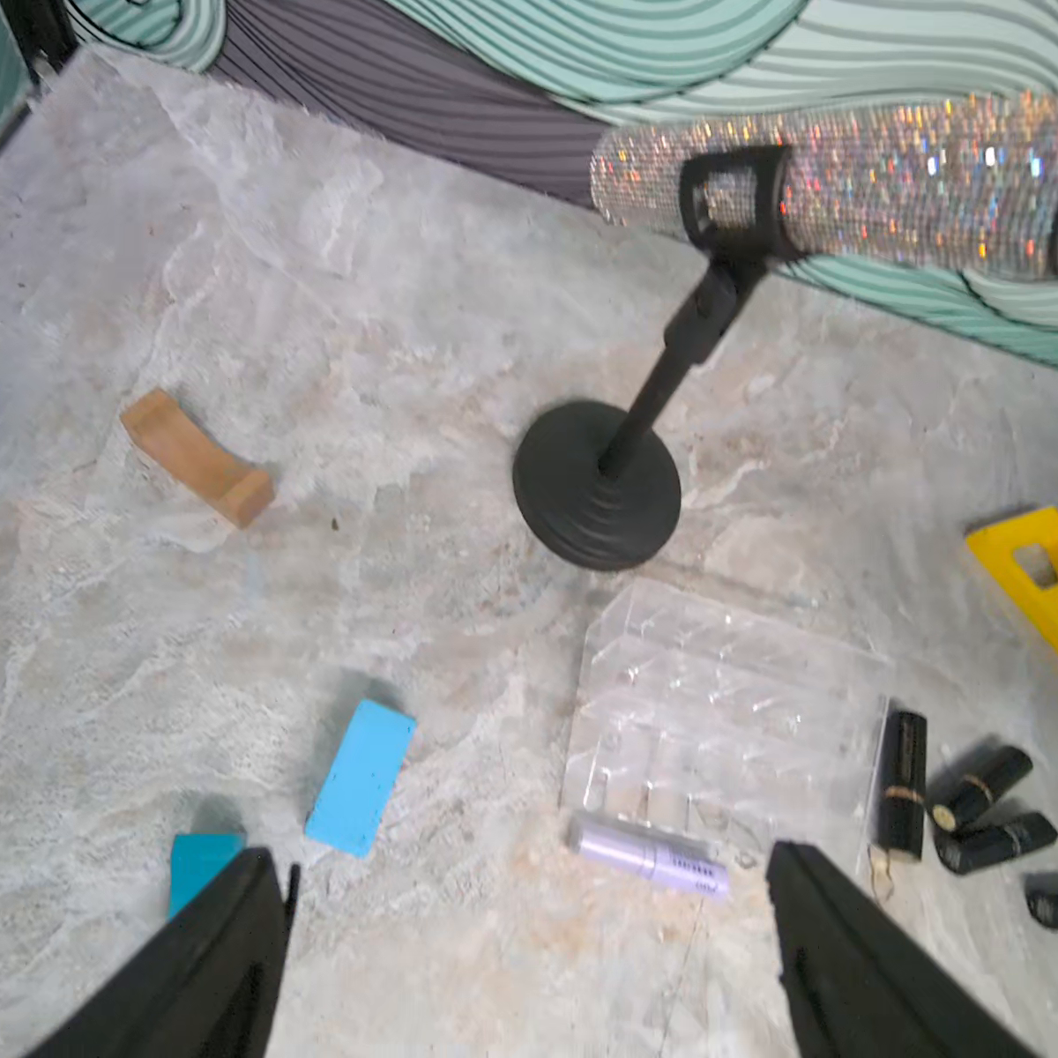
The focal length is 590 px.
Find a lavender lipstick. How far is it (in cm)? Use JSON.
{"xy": [655, 857], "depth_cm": 29.5}
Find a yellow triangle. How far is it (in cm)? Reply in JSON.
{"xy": [1047, 597], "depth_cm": 44.1}
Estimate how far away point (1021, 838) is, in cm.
34.8
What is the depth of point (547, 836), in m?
0.298
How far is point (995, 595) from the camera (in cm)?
44.8
